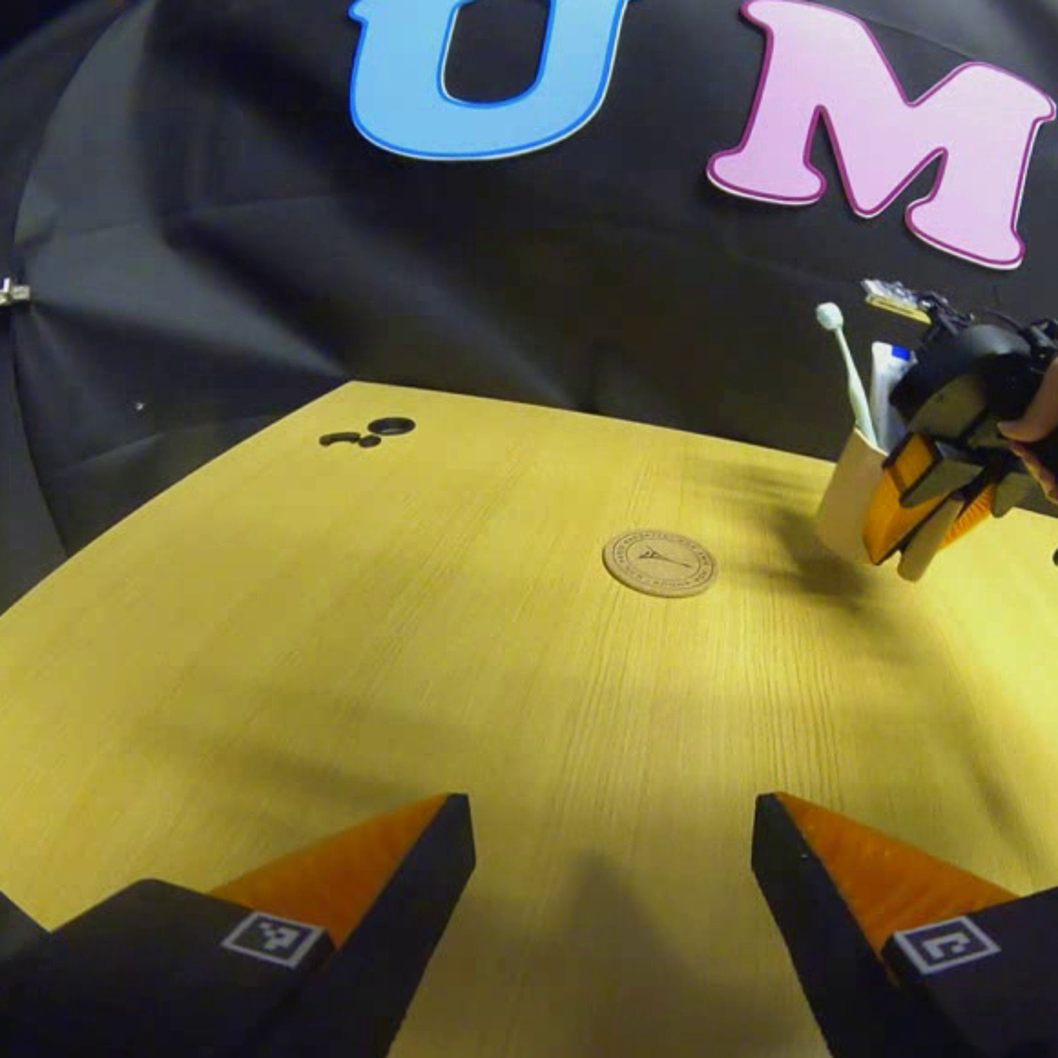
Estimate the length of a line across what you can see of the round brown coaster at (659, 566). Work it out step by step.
Actual span ≈ 9.1 cm
Opposite edges: (604, 563), (717, 563)
Apparent span = 717 - 604 = 113 px
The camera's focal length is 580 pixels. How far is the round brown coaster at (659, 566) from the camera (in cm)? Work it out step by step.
Distance = focal length * actual span / apparent span = 580 * 9.1 / 113 = 46.7 cm
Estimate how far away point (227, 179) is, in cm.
44.1
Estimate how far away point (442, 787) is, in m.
0.249
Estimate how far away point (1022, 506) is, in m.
0.709
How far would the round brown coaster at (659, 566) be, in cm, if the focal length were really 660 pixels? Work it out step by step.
Distance = focal length * actual span / apparent span = 660 * 9.1 / 113 = 53.2 cm
